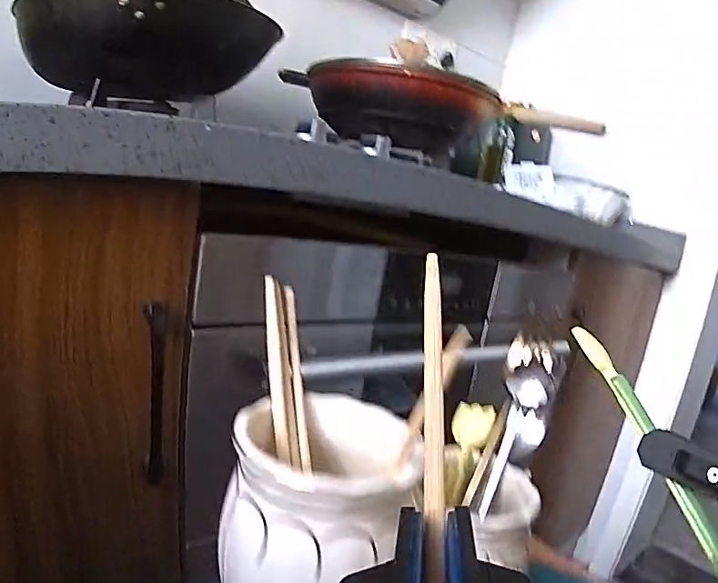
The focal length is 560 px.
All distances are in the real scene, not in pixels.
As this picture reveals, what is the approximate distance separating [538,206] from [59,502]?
605mm

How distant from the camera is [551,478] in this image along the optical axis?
0.973 metres

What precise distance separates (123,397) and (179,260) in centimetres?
11.5

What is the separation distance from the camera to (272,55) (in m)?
1.020

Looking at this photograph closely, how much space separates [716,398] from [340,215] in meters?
3.053

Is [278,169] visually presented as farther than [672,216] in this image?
No

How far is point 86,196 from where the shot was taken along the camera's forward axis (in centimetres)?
36.0

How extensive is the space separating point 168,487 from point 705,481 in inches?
16.48

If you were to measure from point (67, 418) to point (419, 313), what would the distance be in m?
0.381

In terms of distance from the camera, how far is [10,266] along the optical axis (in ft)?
1.093

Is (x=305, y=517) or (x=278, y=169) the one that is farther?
(x=278, y=169)

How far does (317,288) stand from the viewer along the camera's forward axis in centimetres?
51.4

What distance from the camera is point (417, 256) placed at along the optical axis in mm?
591

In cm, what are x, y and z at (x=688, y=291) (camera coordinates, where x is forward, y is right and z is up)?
(106.0, 70.1, 2.3)

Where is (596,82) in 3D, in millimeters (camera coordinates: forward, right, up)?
(1228, 558, 538)

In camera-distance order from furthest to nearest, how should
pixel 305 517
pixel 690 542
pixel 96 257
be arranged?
pixel 690 542, pixel 96 257, pixel 305 517

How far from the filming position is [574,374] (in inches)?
36.22

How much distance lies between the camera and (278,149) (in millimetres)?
420

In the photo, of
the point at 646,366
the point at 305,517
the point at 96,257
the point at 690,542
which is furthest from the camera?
the point at 690,542

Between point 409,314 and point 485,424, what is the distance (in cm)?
29.0

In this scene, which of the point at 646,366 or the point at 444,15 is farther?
the point at 444,15

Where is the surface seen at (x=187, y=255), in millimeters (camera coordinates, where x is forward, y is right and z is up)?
(424, -133, 31)

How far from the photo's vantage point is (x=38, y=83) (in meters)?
0.758
